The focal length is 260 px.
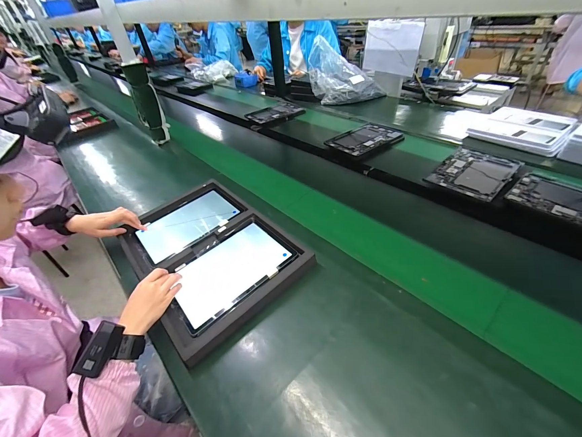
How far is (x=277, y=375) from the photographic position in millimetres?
418

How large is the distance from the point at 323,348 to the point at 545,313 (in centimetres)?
36.7

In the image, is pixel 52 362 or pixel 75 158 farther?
pixel 75 158

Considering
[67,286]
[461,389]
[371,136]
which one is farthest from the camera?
[67,286]

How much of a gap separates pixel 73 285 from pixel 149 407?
4.516 ft

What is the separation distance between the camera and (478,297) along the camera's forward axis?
46.9 centimetres

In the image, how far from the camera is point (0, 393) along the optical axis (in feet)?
1.000

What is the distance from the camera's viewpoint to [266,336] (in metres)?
0.468

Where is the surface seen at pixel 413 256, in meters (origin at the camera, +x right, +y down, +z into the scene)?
(0.252, 0.077, 0.536)

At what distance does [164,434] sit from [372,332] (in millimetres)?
548

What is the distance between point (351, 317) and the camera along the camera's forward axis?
0.472 metres

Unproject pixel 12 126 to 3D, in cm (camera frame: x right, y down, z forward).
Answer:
(-35.7, -11.8, 33.4)

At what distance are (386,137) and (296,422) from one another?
89.8 centimetres

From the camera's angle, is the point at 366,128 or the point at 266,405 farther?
the point at 366,128

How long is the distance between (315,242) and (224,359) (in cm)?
29.8

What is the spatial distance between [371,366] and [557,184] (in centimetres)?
68.7

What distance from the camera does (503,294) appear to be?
457 mm

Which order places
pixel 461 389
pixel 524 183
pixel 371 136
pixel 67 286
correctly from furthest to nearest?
1. pixel 67 286
2. pixel 371 136
3. pixel 524 183
4. pixel 461 389

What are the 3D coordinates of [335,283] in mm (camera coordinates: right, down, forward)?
(90, 132, 524)

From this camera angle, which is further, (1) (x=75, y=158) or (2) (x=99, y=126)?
(2) (x=99, y=126)

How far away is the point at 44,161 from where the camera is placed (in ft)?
4.411

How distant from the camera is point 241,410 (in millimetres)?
381

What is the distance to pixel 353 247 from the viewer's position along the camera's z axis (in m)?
0.576
